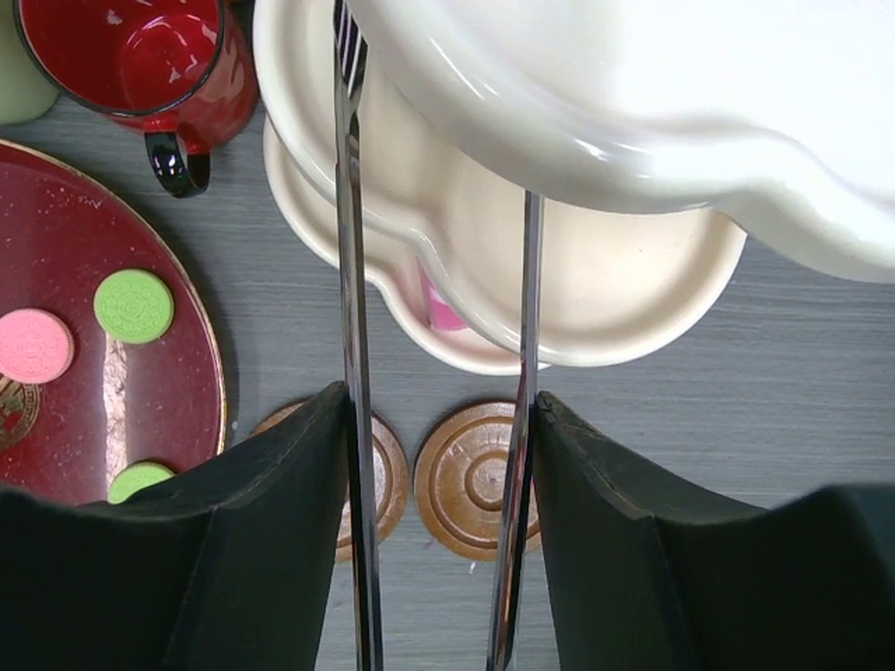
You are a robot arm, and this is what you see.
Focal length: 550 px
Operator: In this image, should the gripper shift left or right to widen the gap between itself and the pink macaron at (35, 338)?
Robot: right
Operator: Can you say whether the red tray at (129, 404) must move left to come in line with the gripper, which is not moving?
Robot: No.
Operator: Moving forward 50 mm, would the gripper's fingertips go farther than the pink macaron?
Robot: No.
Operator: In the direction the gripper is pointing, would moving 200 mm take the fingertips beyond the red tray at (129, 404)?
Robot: Yes.
